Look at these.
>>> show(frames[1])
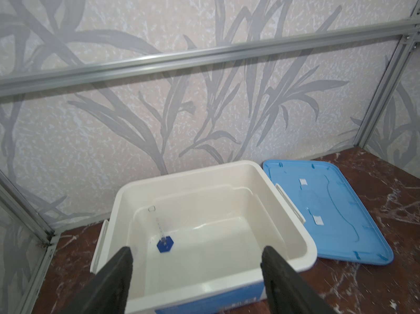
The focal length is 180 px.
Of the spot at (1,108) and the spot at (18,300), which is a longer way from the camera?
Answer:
The spot at (18,300)
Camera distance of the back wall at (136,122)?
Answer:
Roughly 18.1 inches
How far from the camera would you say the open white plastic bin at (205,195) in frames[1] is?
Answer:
Roughly 17.6 inches
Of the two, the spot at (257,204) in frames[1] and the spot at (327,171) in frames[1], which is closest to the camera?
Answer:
The spot at (257,204) in frames[1]
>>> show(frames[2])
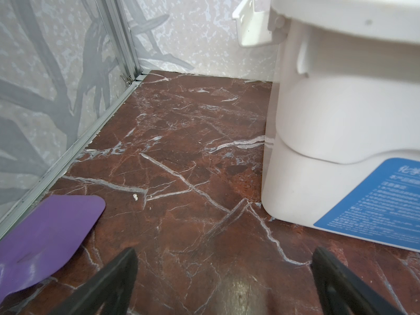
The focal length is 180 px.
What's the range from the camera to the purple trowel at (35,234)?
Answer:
Roughly 6.6 inches
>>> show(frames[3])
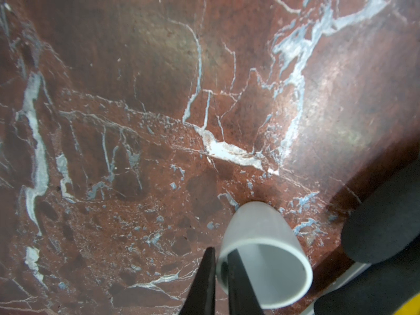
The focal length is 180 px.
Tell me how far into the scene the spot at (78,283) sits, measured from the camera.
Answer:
Roughly 7.1 inches
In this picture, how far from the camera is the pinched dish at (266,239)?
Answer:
Roughly 3.0 inches
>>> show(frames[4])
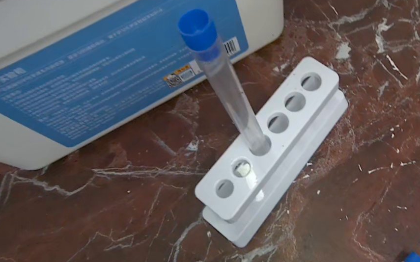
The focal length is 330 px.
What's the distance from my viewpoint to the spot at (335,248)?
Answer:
Roughly 9.8 inches
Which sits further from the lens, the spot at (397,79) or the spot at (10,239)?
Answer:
The spot at (10,239)
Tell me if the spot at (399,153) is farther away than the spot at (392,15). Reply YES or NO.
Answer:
NO
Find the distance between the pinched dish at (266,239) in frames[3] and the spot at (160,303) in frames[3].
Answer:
Roughly 6.0 inches
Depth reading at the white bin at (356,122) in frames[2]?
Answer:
Roughly 2.9 inches
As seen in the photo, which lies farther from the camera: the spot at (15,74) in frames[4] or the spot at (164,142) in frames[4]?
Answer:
The spot at (164,142) in frames[4]
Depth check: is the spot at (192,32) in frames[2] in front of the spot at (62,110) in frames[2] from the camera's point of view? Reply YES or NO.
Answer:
NO
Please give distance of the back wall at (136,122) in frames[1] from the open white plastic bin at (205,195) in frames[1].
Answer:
Roughly 10.1 inches
